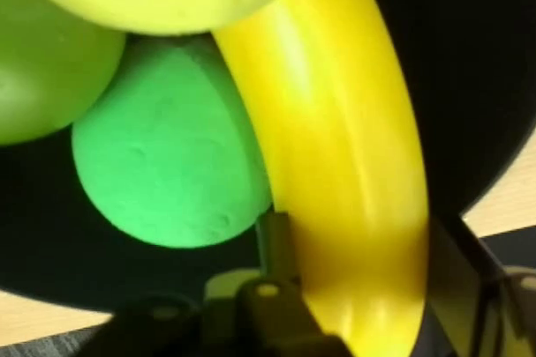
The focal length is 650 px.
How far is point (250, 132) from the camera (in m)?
0.158
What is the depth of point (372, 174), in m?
0.141
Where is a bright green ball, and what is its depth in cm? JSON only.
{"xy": [166, 148], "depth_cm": 15.9}
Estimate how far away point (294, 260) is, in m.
0.143
